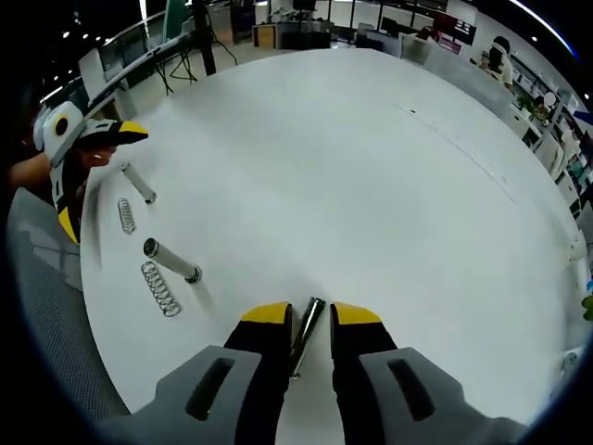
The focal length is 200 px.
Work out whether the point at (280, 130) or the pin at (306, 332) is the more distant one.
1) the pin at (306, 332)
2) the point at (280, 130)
2)
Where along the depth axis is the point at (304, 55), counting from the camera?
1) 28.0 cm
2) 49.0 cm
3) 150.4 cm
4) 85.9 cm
2)
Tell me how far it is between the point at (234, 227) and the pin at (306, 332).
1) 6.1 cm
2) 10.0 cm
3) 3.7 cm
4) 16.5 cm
2)
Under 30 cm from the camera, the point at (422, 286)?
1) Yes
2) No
1)
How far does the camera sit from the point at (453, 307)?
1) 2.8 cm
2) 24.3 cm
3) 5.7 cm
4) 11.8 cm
4)
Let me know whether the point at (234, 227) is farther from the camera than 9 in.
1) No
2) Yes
1)
